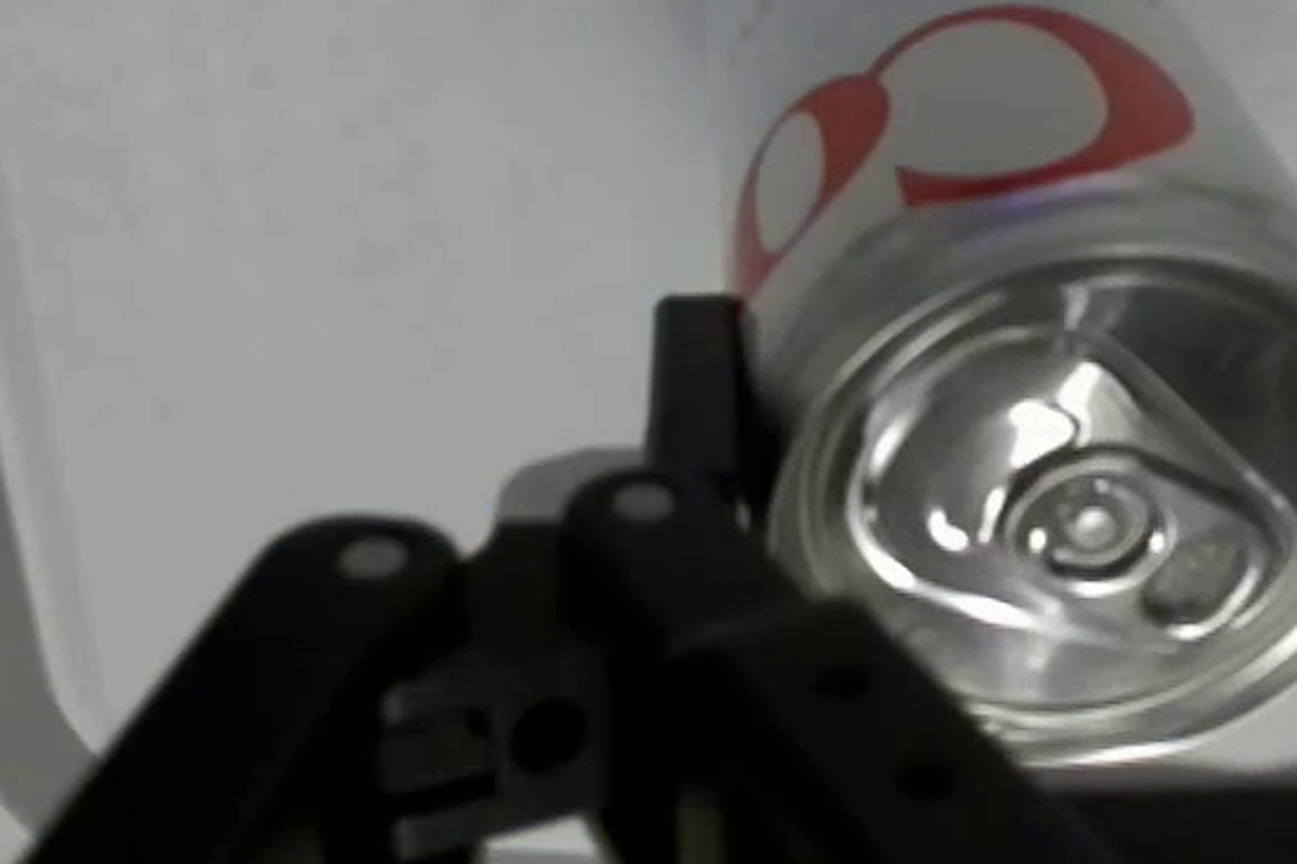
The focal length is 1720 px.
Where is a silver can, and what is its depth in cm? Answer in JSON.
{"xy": [1067, 342], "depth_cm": 14.0}
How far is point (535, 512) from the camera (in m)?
0.13
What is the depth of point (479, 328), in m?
0.26
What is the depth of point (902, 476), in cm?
14.4
